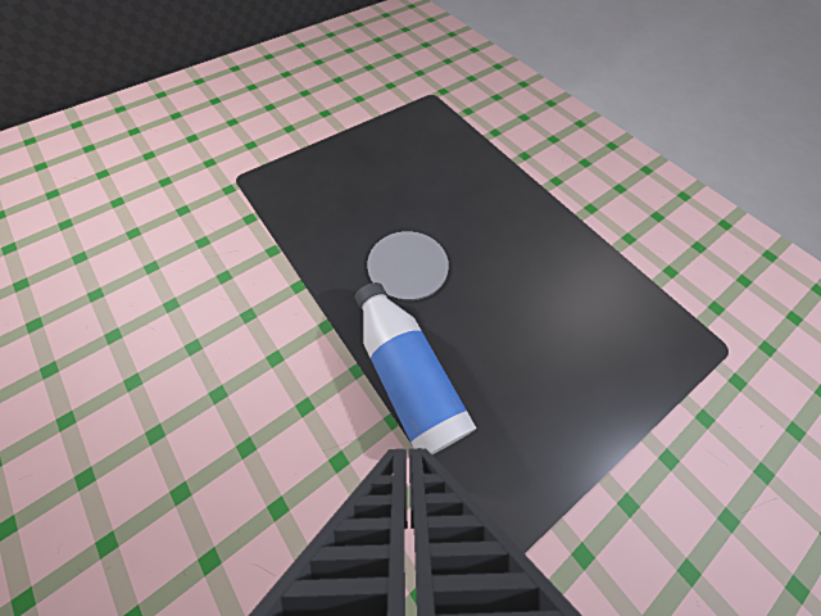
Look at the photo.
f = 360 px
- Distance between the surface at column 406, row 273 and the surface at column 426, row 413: 6.5 inches
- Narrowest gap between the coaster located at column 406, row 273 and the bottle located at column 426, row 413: 0.6 inches
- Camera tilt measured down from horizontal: 63 degrees
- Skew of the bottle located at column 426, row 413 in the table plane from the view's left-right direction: 63 degrees
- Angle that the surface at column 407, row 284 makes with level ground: 0 degrees
